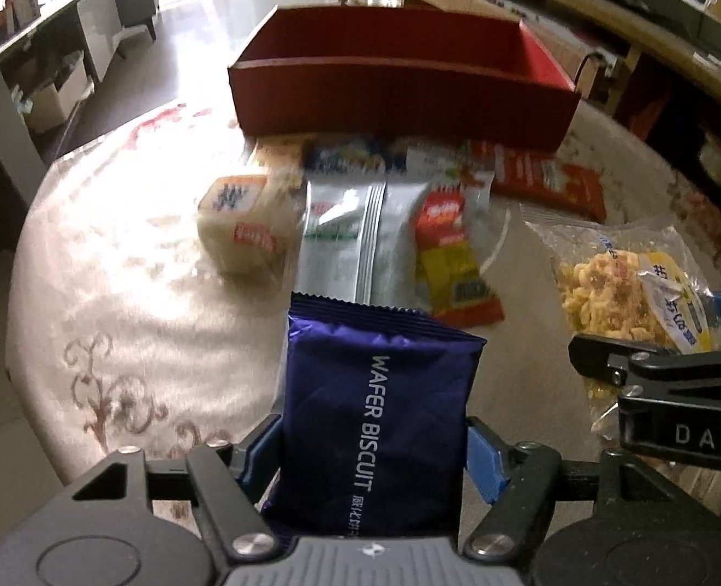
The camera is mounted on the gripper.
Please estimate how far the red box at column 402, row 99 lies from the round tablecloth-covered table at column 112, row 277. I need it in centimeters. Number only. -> 24.4
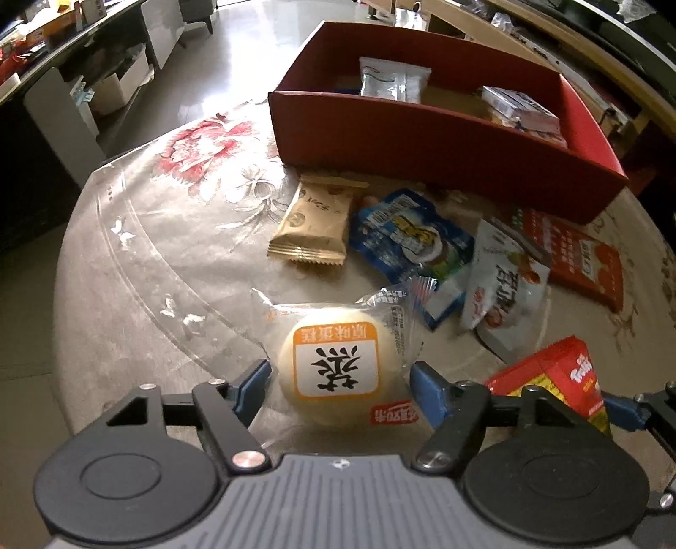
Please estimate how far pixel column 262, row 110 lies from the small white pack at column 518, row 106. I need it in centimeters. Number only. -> 23.3
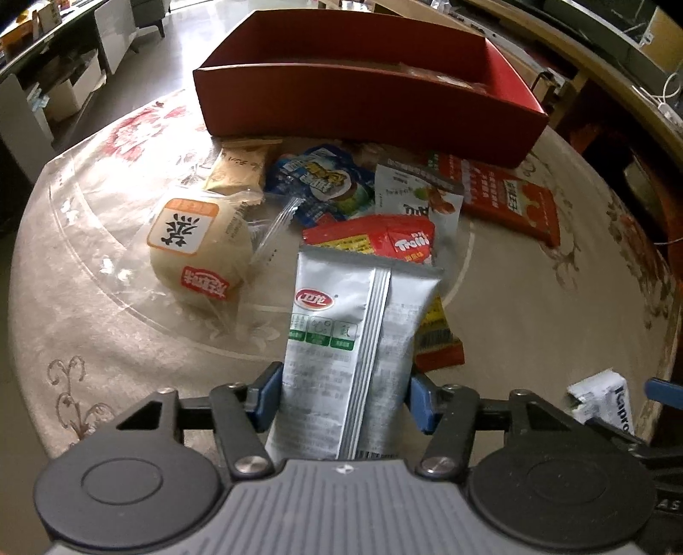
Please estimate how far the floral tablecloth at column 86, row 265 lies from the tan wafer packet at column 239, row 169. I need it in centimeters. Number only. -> 13.1
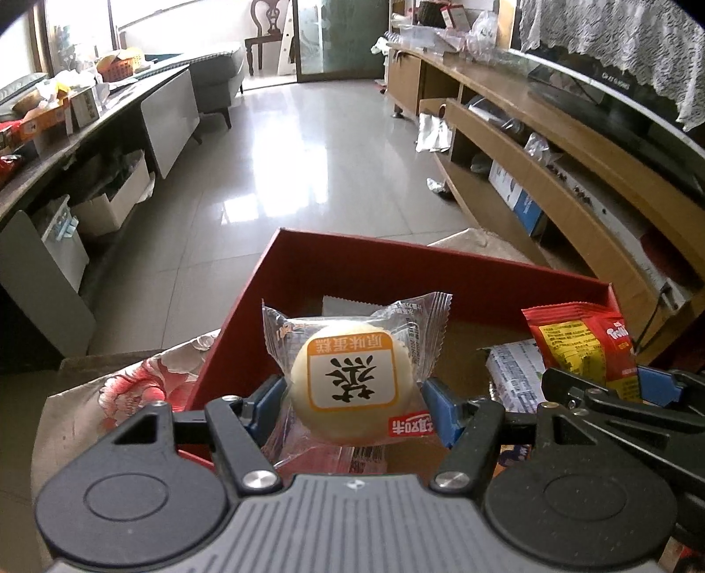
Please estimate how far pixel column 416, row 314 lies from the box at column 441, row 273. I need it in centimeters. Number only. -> 11.2
